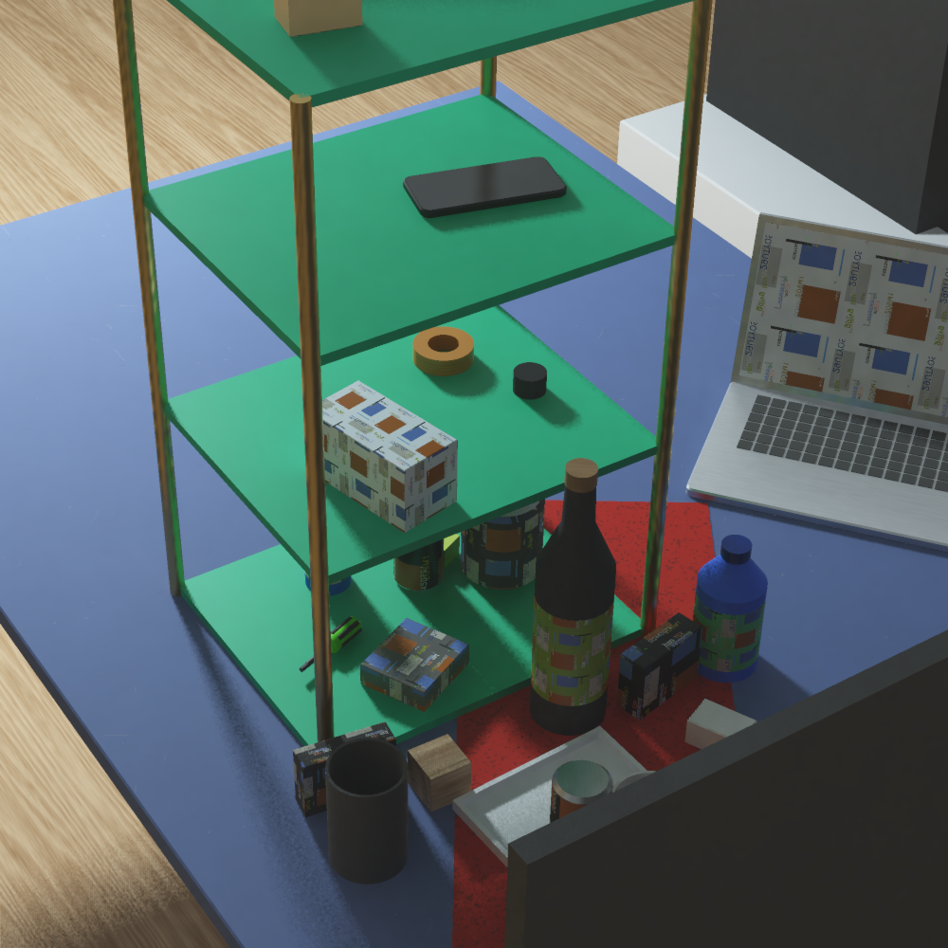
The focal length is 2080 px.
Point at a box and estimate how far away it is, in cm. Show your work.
Position in the image: (388, 457)
Edges: (358, 502), (411, 414)
Span in the image = √((411 − 358)² + (502 − 414)²) = 103 px
Actual span ≈ 9.6 cm
Distance from the camera = focal length × actual span / span in the image = 2080 × 9.6 / 103 = 193.9 cm
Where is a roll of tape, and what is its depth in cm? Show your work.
Position in the image: (440, 359)
Edges: (413, 351), (473, 351)
Span in the image = 473 − 413 = 60 px
Actual span ≈ 6.0 cm
Distance from the camera = focal length × actual span / span in the image = 2080 × 6.0 / 60 = 208.0 cm
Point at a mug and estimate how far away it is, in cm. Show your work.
Position in the image: (371, 819)
Edges: (365, 739), (368, 884)
Span in the image = √((368 − 365)² + (884 − 739)²) = 145 px
Actual span ≈ 13.2 cm
Distance from the camera = focal length × actual span / span in the image = 2080 × 13.2 / 145 = 189.4 cm
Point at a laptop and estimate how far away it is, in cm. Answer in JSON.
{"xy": [837, 385], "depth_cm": 246.7}
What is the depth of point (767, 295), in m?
2.463
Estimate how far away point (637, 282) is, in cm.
270.2
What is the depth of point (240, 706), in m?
2.065
